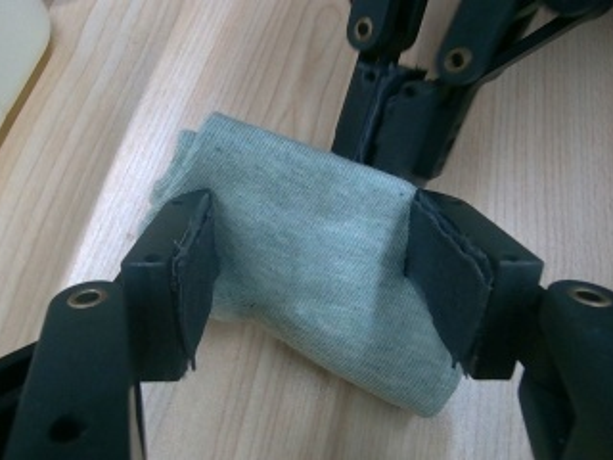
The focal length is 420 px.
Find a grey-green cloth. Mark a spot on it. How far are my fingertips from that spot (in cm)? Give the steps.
Where the fingertips would meet: pixel (320, 237), depth ≈ 11.2 cm
Grey-green cloth: pixel (313, 209), depth ≈ 9.1 cm
Forward = object depth − fingertip depth = 9.1 − 11.2 = -2.1 cm
Right of the fingertips ≈ -0.3 cm
Down from the fingertips ≈ -0.6 cm
Total distance = √(forward² + right² + down²) = √((-2.1)² + (-0.3)² + (-0.6)²) = 2.2 cm
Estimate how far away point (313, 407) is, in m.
0.11
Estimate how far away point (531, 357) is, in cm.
7.0
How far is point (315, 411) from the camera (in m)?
0.11
